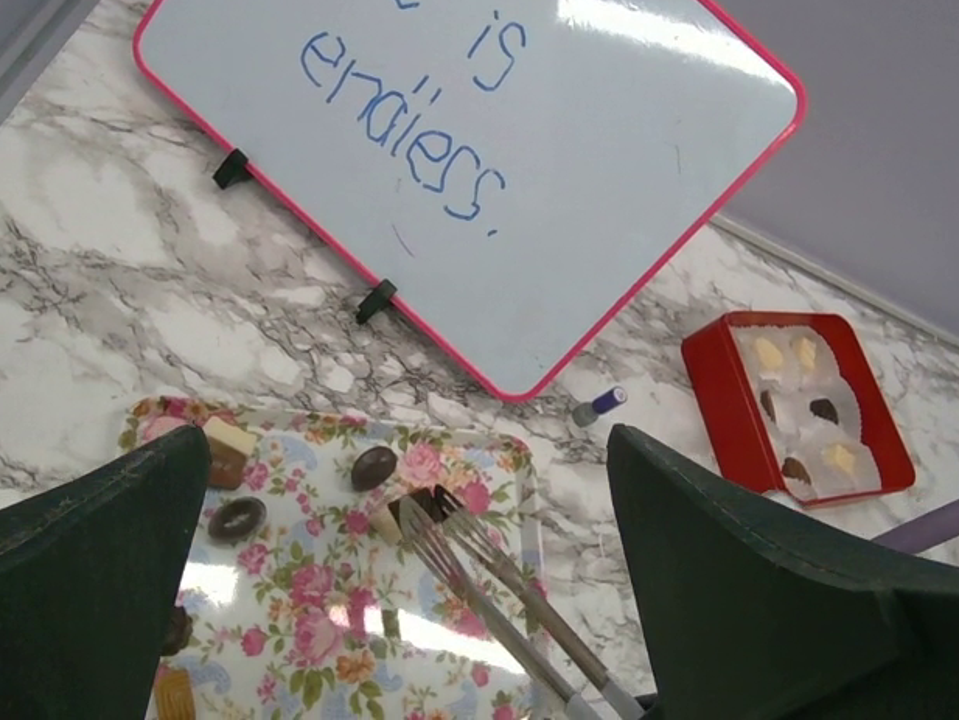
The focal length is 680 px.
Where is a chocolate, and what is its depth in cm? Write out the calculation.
Position in the image: (375, 464)
Opposite edges: (353, 486), (390, 449)
Apparent span = sqrt((390 - 353)^2 + (486 - 449)^2) = 52 px
Physical span: about 3.6 cm
Distance from the camera = focal length * physical span / apparent span = 680 * 3.6 / 52 = 47.1 cm
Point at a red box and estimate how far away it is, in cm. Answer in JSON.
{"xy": [726, 401], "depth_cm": 60.9}
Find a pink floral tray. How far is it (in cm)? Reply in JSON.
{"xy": [338, 638], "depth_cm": 42.8}
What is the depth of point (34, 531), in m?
0.09
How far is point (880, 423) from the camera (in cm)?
66.2
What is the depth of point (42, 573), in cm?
8.6
